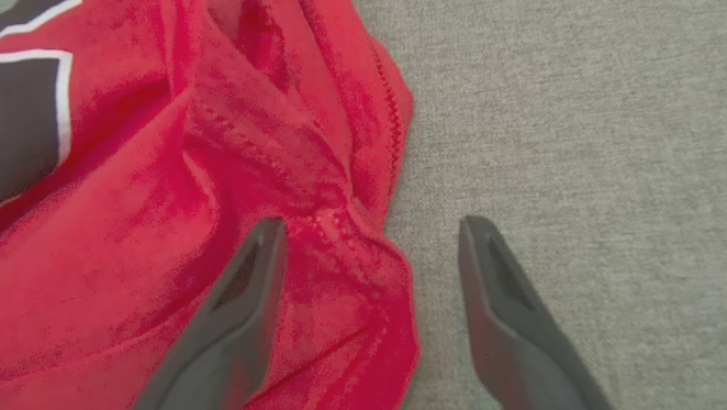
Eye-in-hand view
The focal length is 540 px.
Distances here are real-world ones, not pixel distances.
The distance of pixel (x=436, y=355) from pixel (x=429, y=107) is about 6.9 centimetres.
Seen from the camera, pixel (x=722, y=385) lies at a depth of 10.9 centimetres.
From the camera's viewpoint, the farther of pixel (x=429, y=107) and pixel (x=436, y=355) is pixel (x=429, y=107).
